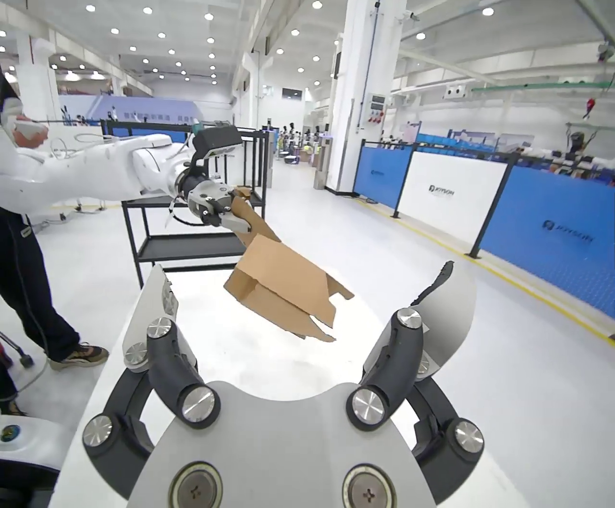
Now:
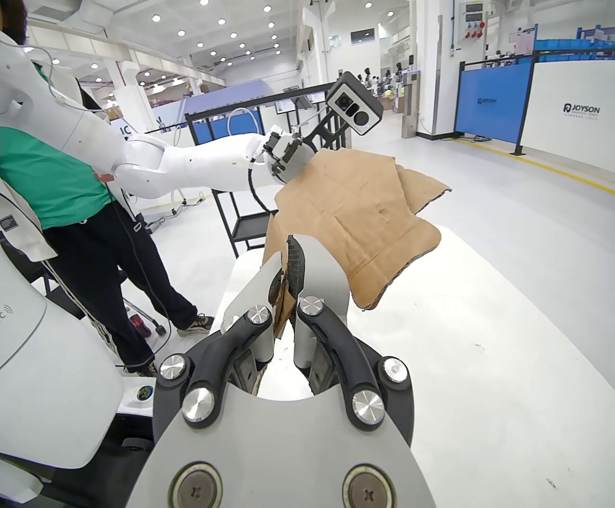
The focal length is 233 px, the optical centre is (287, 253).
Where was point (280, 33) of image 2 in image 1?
[219, 66]
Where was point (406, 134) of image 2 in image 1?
[317, 186]
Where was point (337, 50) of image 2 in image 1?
[268, 98]
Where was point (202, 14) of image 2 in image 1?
[141, 21]
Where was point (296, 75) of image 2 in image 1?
[228, 108]
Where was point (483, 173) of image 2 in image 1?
[371, 228]
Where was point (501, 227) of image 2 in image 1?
[380, 273]
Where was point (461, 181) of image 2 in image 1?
[354, 232]
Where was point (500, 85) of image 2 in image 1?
[389, 165]
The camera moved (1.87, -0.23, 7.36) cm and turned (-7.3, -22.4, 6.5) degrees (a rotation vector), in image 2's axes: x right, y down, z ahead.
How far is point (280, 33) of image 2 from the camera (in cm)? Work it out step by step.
Same point in image 1: (219, 66)
Lens distortion: too large to triangulate
Depth by eye: about 475.8 cm
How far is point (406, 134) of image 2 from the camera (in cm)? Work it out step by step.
Same point in image 1: (317, 186)
Lens distortion: too large to triangulate
Depth by eye: about 415.6 cm
